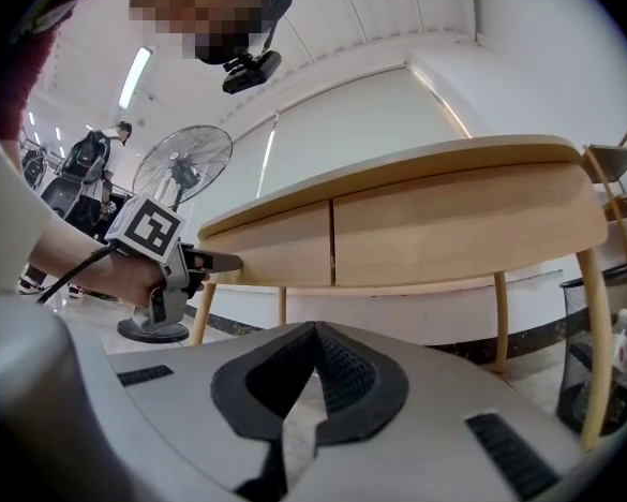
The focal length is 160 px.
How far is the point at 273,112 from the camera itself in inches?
67.74

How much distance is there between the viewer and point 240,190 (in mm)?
1605

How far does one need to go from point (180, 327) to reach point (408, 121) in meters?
2.010

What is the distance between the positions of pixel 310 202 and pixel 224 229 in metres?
0.214

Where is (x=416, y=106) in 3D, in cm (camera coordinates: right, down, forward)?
(81.3, -112.9, 87.1)

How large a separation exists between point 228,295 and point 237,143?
2.285 metres

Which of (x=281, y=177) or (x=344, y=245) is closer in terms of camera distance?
(x=344, y=245)

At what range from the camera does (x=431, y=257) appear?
0.141m

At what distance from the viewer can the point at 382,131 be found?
3.172ft

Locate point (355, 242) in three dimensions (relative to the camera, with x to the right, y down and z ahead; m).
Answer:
(0.048, -0.009, 0.184)

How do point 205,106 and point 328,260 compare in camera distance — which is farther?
point 205,106

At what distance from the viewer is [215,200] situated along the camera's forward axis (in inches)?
73.14

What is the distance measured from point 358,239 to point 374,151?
1.090m

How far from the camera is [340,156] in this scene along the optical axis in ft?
3.567

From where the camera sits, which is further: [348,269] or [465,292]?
[465,292]

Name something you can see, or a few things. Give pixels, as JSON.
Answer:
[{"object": "black wire bin", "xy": [617, 330]}]

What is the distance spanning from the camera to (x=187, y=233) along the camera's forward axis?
2111 millimetres

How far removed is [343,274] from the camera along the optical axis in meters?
0.185
